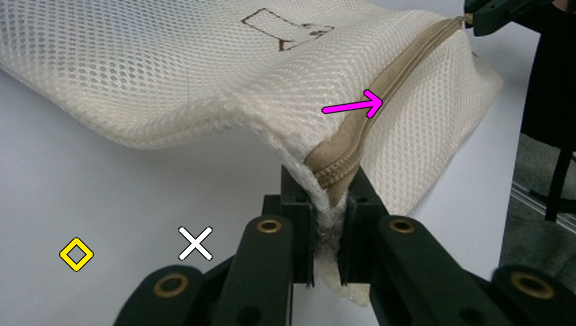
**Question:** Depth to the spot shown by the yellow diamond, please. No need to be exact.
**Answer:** About 167 millimeters.

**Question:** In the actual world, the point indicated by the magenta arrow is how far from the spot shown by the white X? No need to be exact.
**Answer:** About 123 millimeters.

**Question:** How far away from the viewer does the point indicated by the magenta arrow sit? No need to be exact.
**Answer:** About 148 millimeters.

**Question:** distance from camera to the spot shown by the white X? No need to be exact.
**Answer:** About 162 millimeters.

